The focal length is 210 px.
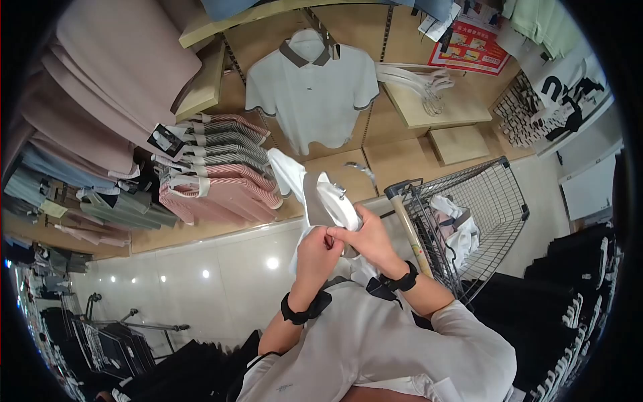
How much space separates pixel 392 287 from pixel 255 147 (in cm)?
75.4

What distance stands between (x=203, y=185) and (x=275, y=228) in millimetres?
790

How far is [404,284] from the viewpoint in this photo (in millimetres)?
328

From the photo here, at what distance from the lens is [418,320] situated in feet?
1.46

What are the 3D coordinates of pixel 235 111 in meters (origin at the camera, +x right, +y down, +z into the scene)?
(-0.365, -0.405, 0.813)

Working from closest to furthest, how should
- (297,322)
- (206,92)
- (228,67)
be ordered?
(297,322)
(206,92)
(228,67)

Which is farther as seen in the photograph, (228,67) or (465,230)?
(465,230)

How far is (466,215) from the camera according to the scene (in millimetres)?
853

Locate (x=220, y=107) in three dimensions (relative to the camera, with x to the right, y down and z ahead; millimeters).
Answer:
(-421, -413, 764)

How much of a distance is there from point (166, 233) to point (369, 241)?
1665mm

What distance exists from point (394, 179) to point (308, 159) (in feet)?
2.00

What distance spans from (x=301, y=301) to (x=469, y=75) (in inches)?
53.46

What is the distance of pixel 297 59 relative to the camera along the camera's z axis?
22.56 inches

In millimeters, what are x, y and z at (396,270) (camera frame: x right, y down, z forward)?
(138, 120, 321)

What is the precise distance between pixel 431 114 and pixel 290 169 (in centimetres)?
69.1

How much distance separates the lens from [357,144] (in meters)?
1.40

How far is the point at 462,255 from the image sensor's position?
0.78 metres

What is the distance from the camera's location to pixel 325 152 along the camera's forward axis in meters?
1.42

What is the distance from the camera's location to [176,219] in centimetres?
122.8

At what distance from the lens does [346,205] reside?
0.33m

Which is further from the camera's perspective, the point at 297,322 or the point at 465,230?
the point at 465,230

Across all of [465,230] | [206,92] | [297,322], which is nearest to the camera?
[297,322]
